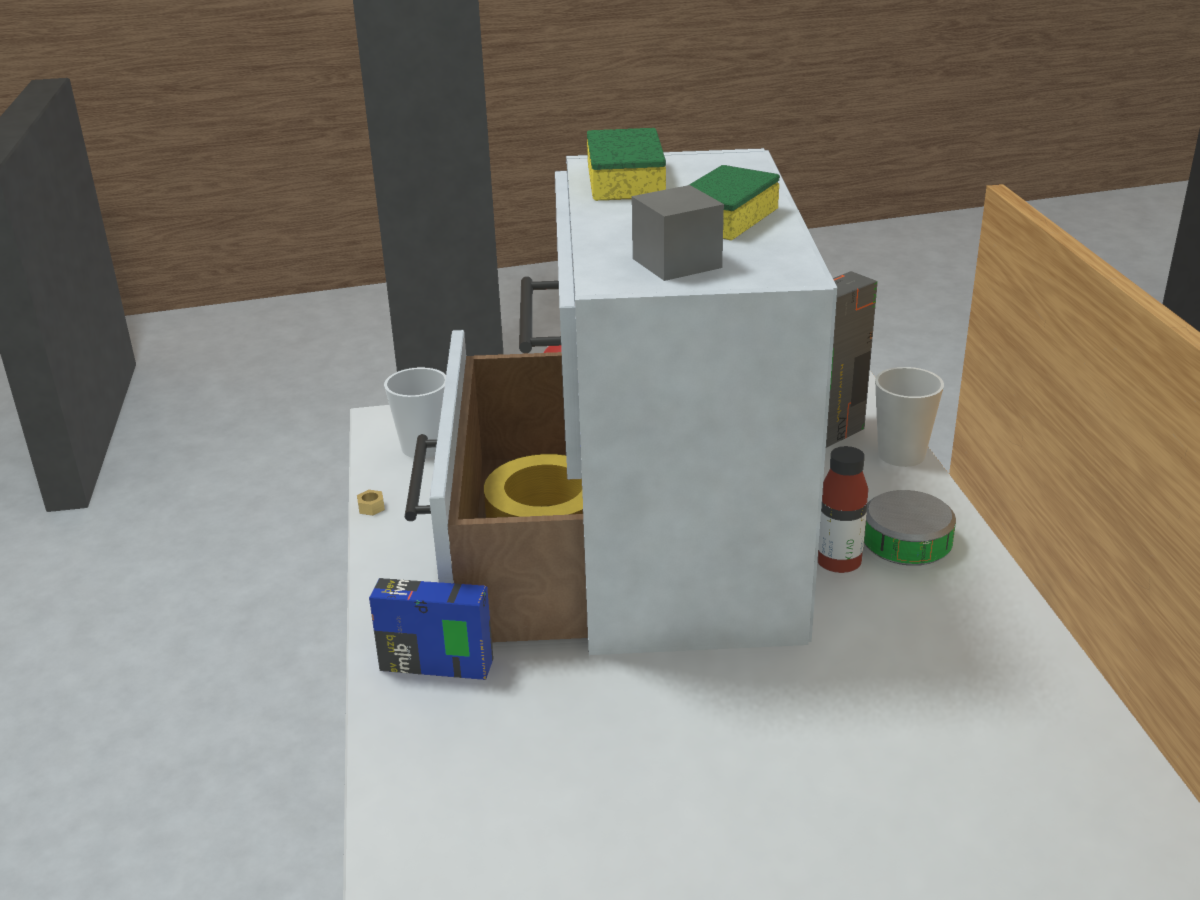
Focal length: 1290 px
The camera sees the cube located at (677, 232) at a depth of 94.6 centimeters.
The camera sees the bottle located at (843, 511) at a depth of 115.9 centimeters.
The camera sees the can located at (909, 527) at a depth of 119.3 centimeters.
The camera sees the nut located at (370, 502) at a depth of 129.4 centimeters.
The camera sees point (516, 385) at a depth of 132.2 centimeters.
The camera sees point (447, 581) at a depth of 107.0 centimeters.
